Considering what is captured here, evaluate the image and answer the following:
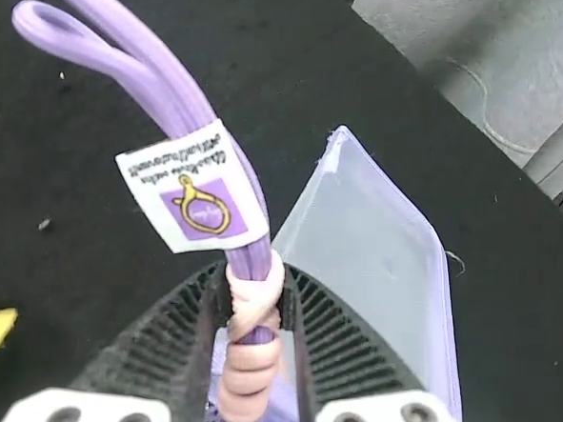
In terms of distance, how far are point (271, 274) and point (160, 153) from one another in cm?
4.4

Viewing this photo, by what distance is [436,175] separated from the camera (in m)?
0.349

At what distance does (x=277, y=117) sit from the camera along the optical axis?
342 millimetres

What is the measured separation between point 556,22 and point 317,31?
0.880 feet

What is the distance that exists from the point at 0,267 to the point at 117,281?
0.075 m

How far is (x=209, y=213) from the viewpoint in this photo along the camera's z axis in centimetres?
10.5

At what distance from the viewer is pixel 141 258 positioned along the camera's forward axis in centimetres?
30.1

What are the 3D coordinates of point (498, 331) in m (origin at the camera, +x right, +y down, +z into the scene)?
(0.160, 0.089, 0.321)

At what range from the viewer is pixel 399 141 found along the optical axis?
35.1 centimetres

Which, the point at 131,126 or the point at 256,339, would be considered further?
the point at 131,126

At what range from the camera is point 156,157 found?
99 mm

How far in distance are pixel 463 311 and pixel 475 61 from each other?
1.105 feet

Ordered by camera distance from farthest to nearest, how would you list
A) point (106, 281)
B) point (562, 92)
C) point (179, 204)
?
1. point (562, 92)
2. point (106, 281)
3. point (179, 204)

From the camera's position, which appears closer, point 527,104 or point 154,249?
point 154,249

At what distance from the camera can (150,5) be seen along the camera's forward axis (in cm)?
35.3

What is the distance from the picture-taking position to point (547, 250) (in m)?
0.346

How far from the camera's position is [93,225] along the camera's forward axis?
0.994ft

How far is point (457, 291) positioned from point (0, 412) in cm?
31.4

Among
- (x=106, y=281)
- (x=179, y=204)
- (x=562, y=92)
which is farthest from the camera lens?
(x=562, y=92)

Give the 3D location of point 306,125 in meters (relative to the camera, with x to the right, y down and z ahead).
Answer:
(0.020, -0.068, 0.344)

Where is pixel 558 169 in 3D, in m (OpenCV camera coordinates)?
(0.329, -0.050, 0.516)

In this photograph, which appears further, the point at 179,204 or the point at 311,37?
the point at 311,37

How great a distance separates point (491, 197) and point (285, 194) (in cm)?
16.8
